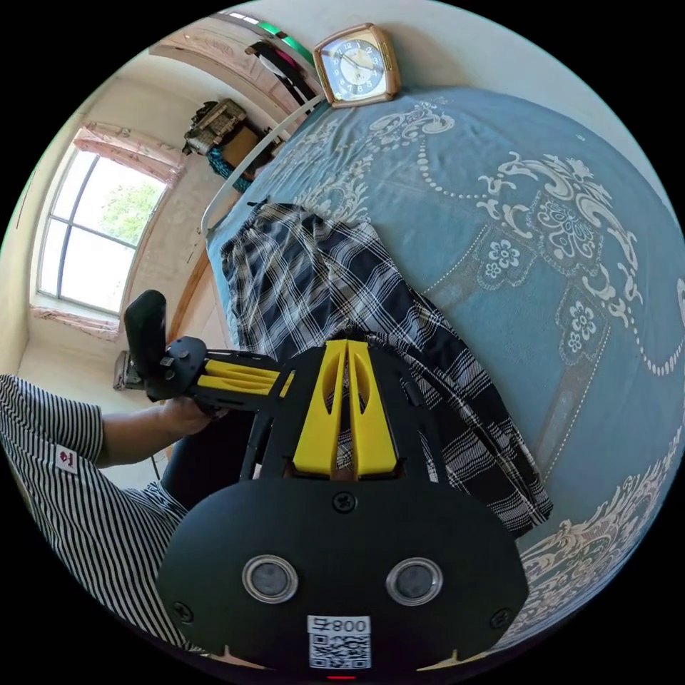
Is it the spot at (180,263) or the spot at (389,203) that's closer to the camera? the spot at (389,203)
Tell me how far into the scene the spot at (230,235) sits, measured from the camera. approx. 73.2 centimeters
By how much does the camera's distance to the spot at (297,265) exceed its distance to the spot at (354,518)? approx. 37.0 centimeters
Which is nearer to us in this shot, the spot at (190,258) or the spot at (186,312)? the spot at (190,258)
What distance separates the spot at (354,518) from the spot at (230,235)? approx. 101.5 centimeters
